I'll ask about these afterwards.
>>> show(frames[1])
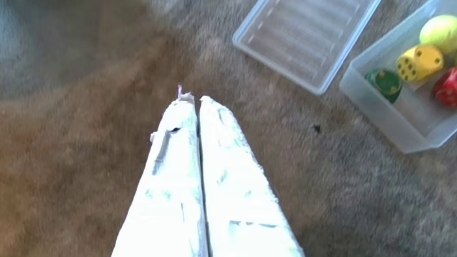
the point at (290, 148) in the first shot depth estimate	28.8 inches.
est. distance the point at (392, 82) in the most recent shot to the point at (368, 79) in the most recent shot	1.4 inches.
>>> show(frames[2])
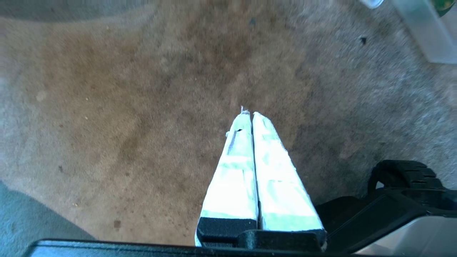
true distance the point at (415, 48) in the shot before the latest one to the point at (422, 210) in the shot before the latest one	10.5 inches.
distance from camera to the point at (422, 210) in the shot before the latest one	28.9 inches.
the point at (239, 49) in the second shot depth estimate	19.1 inches.
